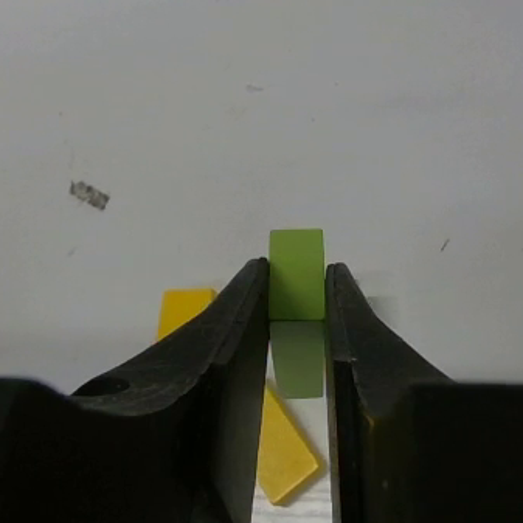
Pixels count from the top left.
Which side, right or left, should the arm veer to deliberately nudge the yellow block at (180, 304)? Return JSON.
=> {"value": "left"}
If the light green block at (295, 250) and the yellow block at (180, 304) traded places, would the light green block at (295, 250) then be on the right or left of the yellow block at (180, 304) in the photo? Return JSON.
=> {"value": "left"}
